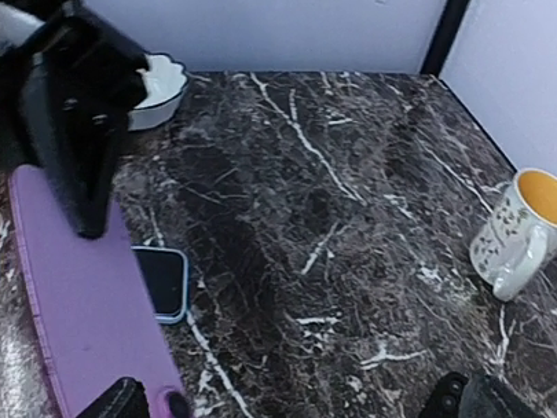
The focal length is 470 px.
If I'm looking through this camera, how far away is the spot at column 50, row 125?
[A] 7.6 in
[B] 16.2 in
A
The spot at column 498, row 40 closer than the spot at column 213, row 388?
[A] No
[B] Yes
A
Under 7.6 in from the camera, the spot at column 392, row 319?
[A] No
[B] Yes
A
